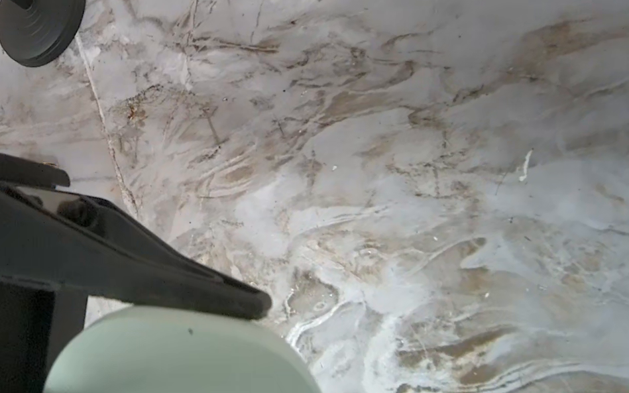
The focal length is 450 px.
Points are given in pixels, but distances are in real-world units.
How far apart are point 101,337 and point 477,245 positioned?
0.271 m

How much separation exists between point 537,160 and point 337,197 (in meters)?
0.117

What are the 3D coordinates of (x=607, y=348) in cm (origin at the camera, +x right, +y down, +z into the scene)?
(14.9, 7.6, 30.5)

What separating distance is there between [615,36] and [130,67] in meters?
0.342

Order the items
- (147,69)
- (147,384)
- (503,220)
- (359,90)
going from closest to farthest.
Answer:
(147,384), (503,220), (359,90), (147,69)

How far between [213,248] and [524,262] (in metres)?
0.200

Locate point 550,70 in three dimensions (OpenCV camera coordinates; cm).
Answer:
(13.5, -7.3, 32.5)

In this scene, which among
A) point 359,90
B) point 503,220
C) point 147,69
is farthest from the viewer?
point 147,69

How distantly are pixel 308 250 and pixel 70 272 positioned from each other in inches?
9.76

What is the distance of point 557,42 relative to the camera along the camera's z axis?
1.070 ft

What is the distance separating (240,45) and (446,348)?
250 mm

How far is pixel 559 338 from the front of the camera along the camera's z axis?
0.308 metres

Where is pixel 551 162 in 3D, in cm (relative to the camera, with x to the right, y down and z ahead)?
(13.2, -2.1, 31.9)

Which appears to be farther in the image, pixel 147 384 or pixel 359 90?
pixel 359 90

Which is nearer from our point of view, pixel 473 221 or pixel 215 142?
pixel 473 221

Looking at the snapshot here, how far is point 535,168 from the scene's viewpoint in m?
0.320

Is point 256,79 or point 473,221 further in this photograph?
point 256,79

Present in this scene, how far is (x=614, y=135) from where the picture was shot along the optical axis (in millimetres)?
316

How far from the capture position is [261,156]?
35.0 cm

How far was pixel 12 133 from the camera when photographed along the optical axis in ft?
1.315

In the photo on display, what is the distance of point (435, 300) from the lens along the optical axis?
0.320 m

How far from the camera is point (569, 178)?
317 mm

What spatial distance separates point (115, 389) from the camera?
0.273 ft
